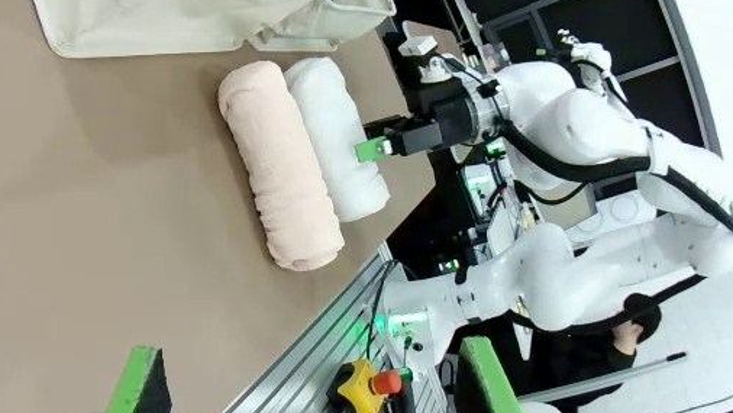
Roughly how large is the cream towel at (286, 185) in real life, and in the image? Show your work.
Real size ≈ 21.3 cm
Opposite edges: (245, 67), (315, 268)
Size in the image = √((315 - 245)² + (268 - 67)²) = 213 px
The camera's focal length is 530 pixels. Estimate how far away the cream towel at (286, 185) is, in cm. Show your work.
Distance = focal length × real size / size in the image = 530 × 21.3 / 213 = 53.0 cm
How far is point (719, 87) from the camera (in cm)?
309.6
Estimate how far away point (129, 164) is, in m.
0.41
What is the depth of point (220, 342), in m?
0.44
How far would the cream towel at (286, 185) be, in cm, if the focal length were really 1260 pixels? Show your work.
Distance = focal length × real size / size in the image = 1260 × 21.3 / 213 = 126.0 cm
